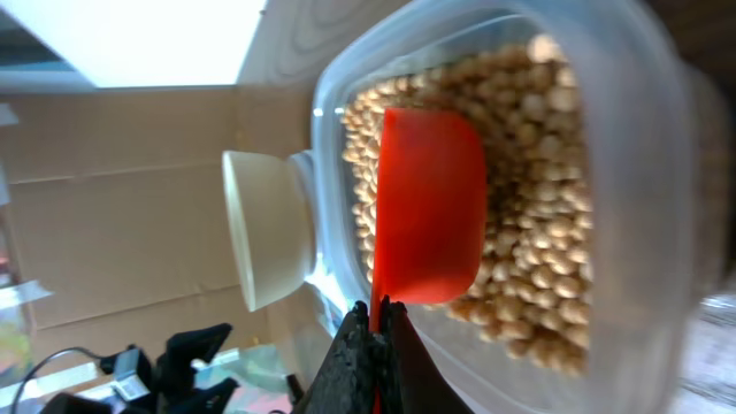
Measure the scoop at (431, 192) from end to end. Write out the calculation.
Actual size: about 5.7 cm
Edge pixels: (425, 302), (436, 110)
Apparent size = sqrt((436 - 425)^2 + (302 - 110)^2) = 192 px
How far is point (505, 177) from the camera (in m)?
0.109
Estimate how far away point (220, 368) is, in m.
1.162
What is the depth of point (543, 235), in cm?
10.4
